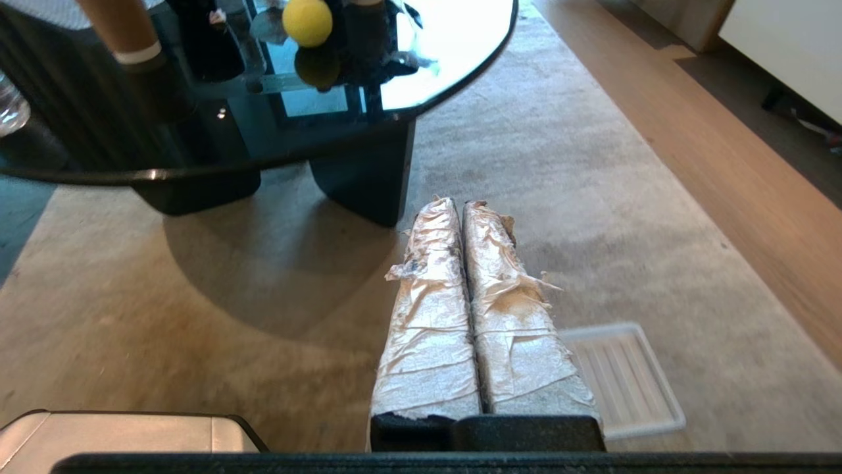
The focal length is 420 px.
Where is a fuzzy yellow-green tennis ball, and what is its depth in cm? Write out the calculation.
Pixel: (308, 20)
Edge pixels: (282, 23), (332, 23)
Size in the image = 332 - 282 = 50 px
Real size: about 6.6 cm
Depth = focal length * real size / size in the image = 420 * 6.6 / 50 = 55.4 cm
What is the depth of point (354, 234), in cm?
93.9
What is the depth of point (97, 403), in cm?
71.3
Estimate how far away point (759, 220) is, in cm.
95.8
